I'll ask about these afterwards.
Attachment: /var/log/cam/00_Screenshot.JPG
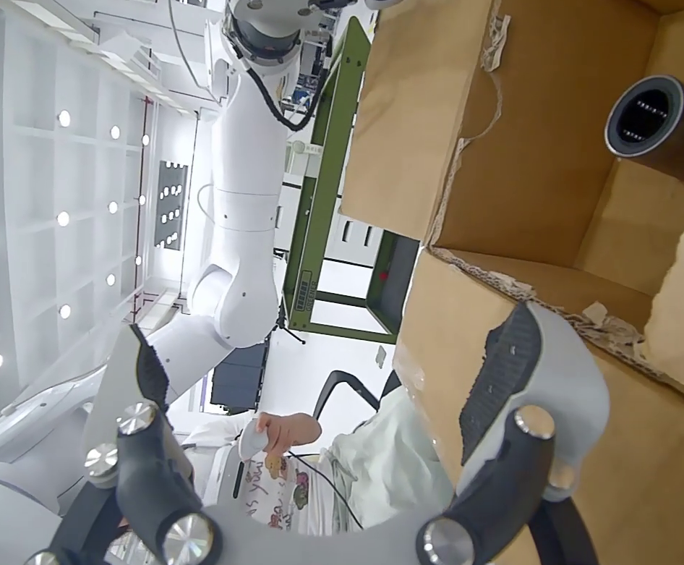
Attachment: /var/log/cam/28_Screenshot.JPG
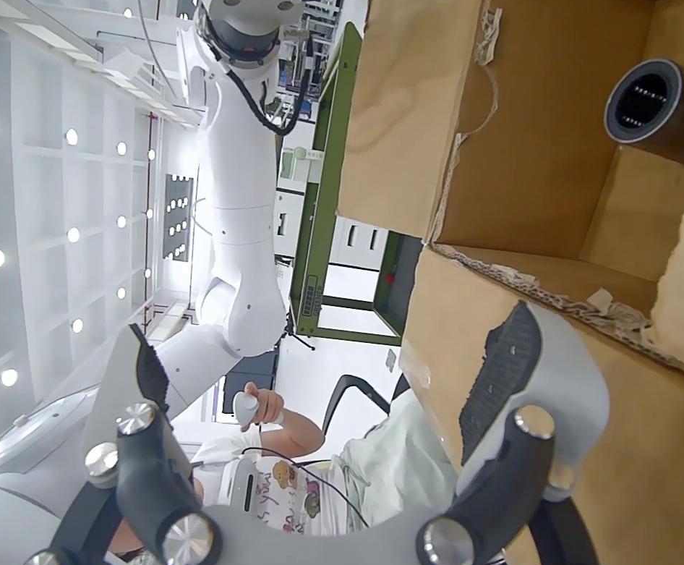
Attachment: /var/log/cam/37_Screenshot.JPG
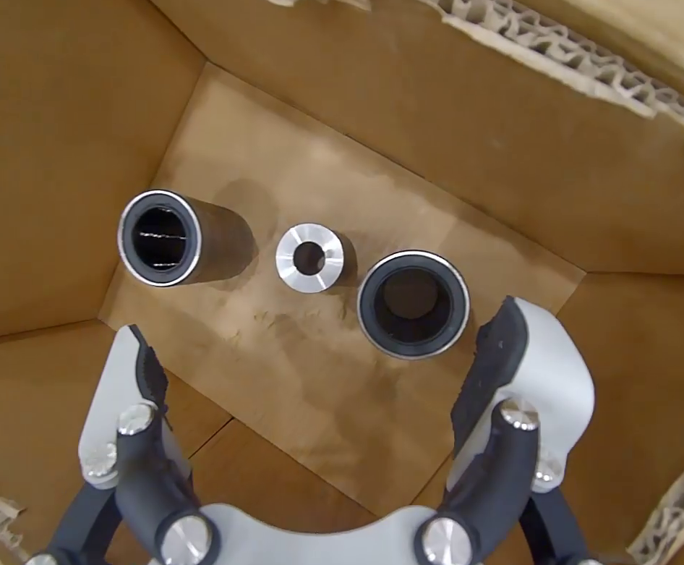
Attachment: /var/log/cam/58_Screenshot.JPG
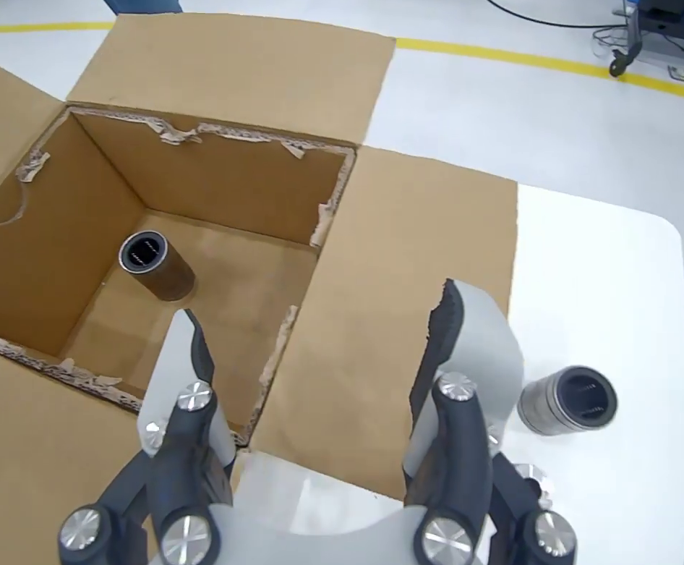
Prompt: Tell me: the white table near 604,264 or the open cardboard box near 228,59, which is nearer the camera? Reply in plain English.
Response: From the camera's viewpoint, the closer of the white table near 604,264 and the open cardboard box near 228,59 is the open cardboard box.

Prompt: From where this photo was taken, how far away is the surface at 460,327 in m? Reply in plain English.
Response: The camera sees the surface at 460,327 at a depth of 0.090 m.

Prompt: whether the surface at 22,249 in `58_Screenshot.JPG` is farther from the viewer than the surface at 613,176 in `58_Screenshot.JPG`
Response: no

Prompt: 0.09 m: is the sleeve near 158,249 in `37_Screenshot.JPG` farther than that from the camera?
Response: yes

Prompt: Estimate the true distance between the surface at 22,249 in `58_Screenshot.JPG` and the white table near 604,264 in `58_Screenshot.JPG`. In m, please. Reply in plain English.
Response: The estimated distance from the white table near 604,264 in `58_Screenshot.JPG` to the surface at 22,249 in `58_Screenshot.JPG` is 0.615 m.

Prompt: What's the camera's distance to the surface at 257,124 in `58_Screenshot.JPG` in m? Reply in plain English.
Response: The surface at 257,124 in `58_Screenshot.JPG` sits 0.288 m from the camera.

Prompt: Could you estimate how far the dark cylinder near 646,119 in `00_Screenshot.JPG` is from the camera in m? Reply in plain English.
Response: The camera sees the dark cylinder near 646,119 in `00_Screenshot.JPG` at a depth of 0.228 m.

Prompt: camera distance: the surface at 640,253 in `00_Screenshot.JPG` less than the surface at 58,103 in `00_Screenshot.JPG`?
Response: yes

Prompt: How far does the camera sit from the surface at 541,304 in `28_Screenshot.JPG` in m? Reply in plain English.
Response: The camera is separated from the surface at 541,304 in `28_Screenshot.JPG` by 0.175 m.

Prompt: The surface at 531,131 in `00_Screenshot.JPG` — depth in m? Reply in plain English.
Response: Along the camera's viewing axis, the surface at 531,131 in `00_Screenshot.JPG` is 0.286 m out.

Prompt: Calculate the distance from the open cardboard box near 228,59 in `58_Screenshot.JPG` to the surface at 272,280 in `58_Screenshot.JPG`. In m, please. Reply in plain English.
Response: The distance separating the open cardboard box near 228,59 in `58_Screenshot.JPG` and the surface at 272,280 in `58_Screenshot.JPG` is roughly 0.218 m.

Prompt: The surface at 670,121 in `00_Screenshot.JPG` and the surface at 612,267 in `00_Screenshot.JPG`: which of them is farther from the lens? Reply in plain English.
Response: Between the surface at 670,121 in `00_Screenshot.JPG` and the surface at 612,267 in `00_Screenshot.JPG`, the more distant from the lens is the surface at 612,267 in `00_Screenshot.JPG`.

